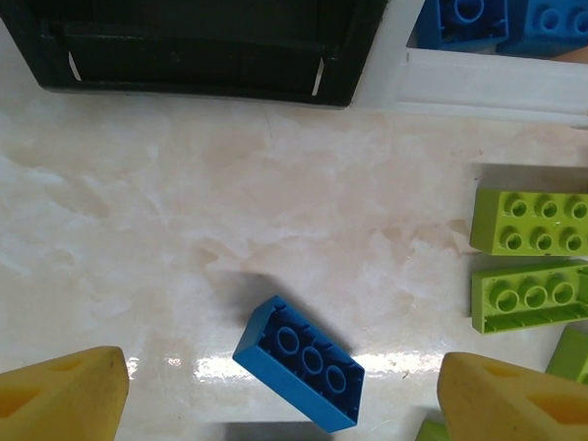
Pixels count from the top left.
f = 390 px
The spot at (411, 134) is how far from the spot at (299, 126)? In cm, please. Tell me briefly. It's about 5.7 cm.
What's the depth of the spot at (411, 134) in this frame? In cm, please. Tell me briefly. Looks like 19.6 cm.
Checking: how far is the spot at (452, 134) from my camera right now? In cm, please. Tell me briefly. Close to 19.9 cm.
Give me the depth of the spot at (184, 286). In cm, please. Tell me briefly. 19.2 cm from the camera.
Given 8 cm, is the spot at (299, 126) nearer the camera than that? Nope.
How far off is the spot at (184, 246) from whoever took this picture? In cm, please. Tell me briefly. The spot at (184, 246) sits about 18.9 cm away.
